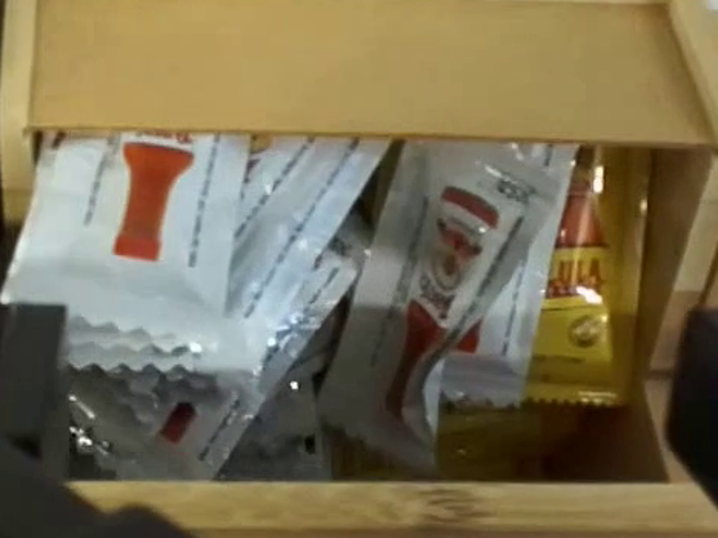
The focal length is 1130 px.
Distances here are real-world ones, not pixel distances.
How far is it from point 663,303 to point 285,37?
111 mm

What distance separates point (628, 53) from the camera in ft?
0.94

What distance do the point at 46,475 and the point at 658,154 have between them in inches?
8.10

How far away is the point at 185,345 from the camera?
23.3 cm

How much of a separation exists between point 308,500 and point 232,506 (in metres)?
0.01

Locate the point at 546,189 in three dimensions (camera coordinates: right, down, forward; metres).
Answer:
(0.043, -0.019, 0.276)

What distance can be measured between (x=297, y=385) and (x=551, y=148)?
0.08 meters

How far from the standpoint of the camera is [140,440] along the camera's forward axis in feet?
0.87

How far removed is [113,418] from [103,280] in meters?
0.04

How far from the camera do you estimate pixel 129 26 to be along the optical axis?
26.0cm

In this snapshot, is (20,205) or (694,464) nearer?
(694,464)

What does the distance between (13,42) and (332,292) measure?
92 mm

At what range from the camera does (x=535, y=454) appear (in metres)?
0.32

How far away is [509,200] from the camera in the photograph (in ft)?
0.91

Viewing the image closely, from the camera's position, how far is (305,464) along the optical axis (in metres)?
0.30

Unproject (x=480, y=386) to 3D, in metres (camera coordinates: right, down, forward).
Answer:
(0.029, 0.029, 0.293)

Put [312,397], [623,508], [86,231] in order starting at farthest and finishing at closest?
[312,397] > [86,231] > [623,508]

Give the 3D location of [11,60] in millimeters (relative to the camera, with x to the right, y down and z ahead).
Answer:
(-76, -46, 239)

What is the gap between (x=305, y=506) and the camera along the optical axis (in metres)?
0.21

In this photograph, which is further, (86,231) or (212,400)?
(212,400)

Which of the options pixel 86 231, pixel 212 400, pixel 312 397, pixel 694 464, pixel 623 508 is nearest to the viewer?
pixel 694 464

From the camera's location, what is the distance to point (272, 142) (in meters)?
0.26

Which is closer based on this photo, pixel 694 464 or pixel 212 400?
pixel 694 464
